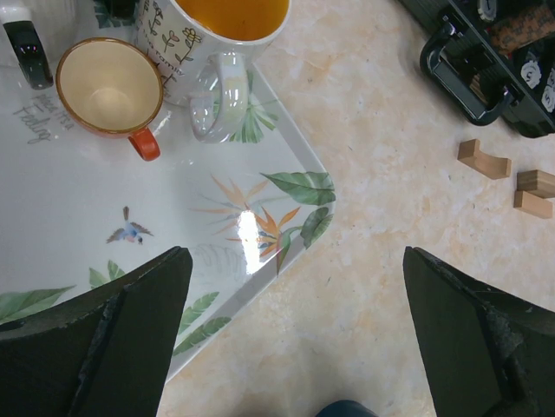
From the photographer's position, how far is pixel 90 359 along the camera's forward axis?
0.261 ft

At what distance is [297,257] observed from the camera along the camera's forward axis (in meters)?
0.35

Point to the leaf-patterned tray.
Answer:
[26, 208]

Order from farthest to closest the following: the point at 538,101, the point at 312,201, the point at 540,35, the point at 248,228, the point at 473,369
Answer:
the point at 538,101, the point at 540,35, the point at 312,201, the point at 248,228, the point at 473,369

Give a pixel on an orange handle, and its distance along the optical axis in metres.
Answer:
(145,145), 0.264 metres

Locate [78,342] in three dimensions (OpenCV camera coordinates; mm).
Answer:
(-39, 26, 75)

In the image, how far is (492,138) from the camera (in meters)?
0.52

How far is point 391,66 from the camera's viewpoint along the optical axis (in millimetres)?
445

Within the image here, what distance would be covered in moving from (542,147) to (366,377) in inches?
18.10

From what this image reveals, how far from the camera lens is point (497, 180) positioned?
0.51m

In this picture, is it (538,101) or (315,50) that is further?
(538,101)

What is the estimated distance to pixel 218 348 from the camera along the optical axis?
33.1 cm

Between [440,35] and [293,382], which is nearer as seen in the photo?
[293,382]

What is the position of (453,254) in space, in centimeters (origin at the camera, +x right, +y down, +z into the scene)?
(22.3, 5.8, 46.3)

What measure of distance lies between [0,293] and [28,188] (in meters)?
0.07

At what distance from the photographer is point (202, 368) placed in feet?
1.06

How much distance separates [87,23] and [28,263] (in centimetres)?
18.9

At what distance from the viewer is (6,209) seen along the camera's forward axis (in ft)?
0.89

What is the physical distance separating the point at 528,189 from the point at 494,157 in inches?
3.27
